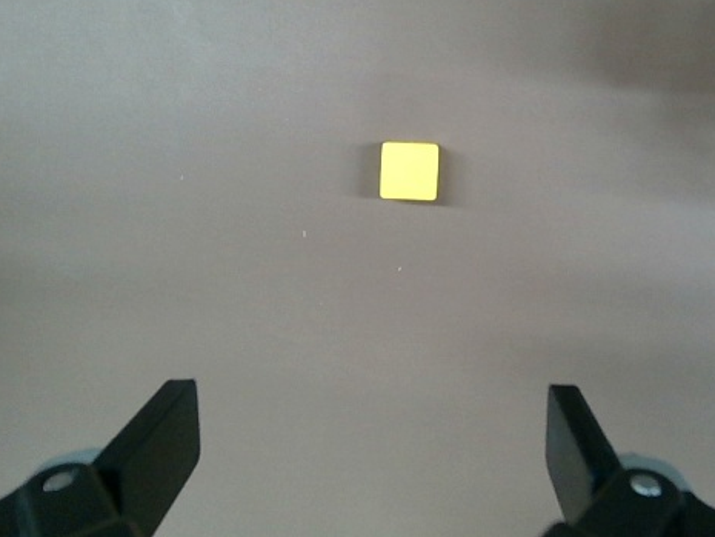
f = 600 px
Gripper-to-yellow block at 408,168 alignment offset, please. Answer in a sentence.
Correction is 0.01 metres to the right and 0.03 metres up.
distance from camera to the yellow block at 408,168? Tell me briefly.
Roughly 0.52 metres.
